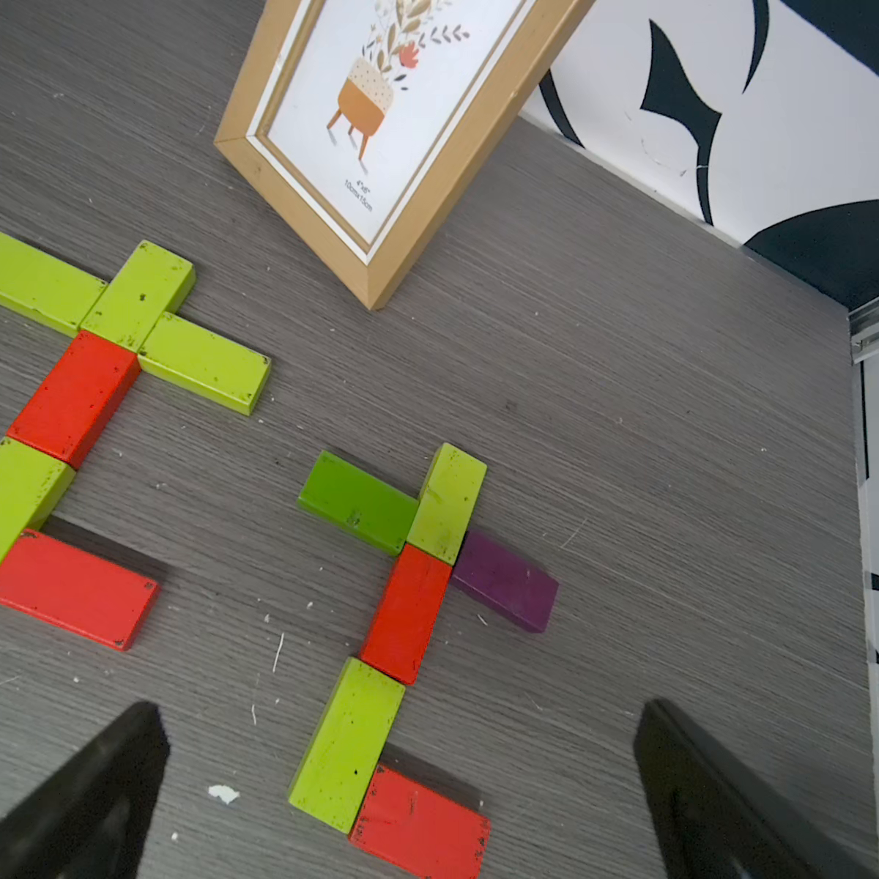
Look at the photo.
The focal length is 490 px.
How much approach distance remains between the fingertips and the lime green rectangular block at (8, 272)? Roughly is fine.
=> 19cm
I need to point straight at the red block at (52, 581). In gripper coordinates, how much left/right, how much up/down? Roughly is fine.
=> 15cm left / 6cm down
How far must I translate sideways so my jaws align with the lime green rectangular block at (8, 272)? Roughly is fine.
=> 20cm left
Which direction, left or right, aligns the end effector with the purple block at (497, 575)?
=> right
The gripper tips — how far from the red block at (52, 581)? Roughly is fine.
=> 19cm
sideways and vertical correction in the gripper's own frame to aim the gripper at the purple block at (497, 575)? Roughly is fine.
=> 5cm right / 9cm down
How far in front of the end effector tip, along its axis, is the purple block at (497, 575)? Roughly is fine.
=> 15cm
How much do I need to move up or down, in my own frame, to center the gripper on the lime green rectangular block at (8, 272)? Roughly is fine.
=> 5cm up
